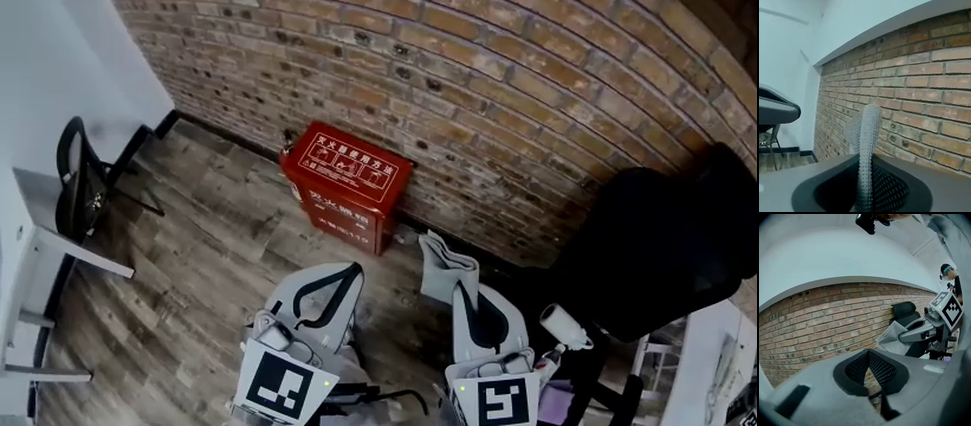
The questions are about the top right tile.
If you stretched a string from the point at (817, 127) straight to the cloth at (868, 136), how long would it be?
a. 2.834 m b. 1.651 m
b
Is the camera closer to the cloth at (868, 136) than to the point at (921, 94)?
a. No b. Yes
b
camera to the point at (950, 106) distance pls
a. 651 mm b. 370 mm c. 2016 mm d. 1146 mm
b
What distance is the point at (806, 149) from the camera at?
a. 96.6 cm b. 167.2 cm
b
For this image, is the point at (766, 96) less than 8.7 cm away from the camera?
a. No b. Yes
a
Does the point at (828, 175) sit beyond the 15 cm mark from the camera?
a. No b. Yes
a
